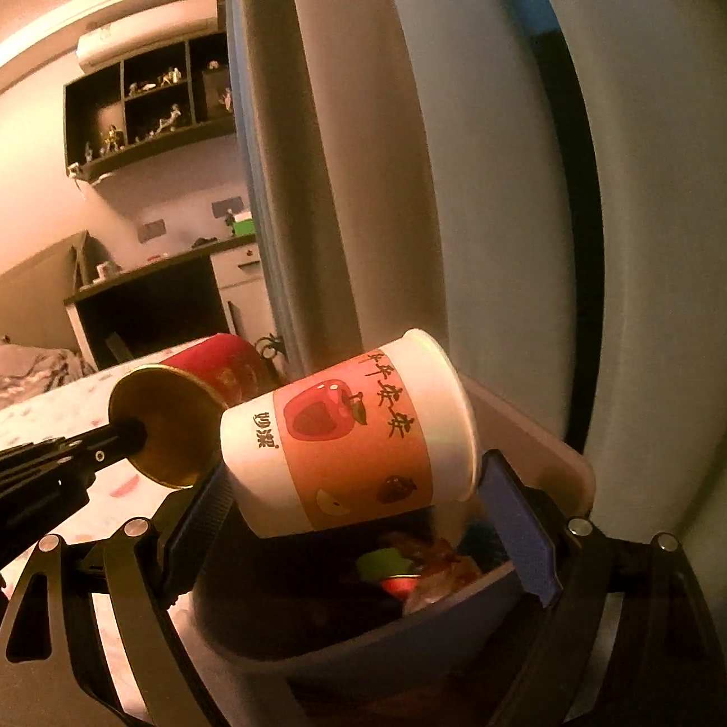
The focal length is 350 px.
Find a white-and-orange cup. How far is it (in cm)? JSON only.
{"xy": [373, 437], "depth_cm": 9.8}
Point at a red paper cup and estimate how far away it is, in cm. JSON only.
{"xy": [173, 404], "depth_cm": 15.6}
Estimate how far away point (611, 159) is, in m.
0.10
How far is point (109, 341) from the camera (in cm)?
135.6
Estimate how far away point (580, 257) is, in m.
0.16
